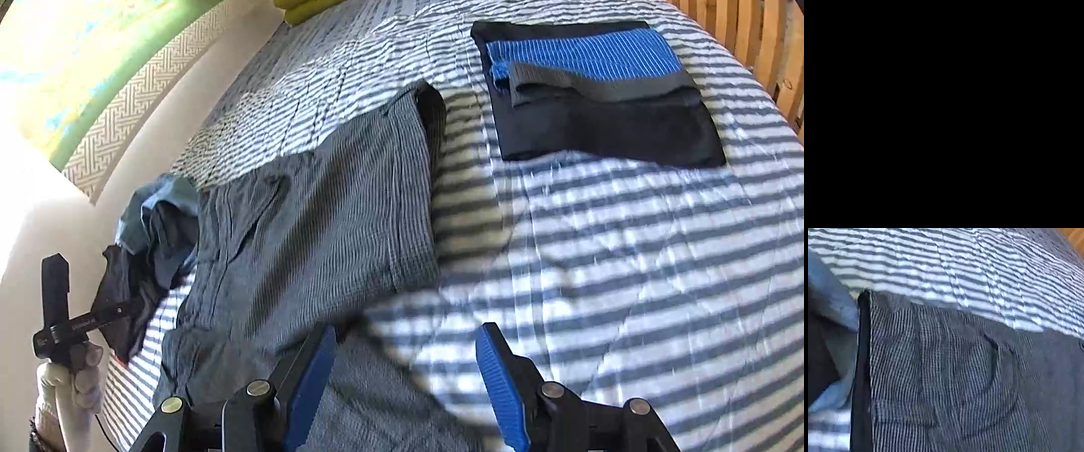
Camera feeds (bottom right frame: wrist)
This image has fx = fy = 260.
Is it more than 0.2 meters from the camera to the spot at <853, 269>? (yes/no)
Yes
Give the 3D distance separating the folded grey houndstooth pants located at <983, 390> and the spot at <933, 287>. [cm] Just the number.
16.5
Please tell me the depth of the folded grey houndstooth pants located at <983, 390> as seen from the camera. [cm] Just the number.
25.7
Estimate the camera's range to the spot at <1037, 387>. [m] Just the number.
0.301
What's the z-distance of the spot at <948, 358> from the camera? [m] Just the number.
0.246
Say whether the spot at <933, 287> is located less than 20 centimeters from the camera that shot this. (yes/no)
No
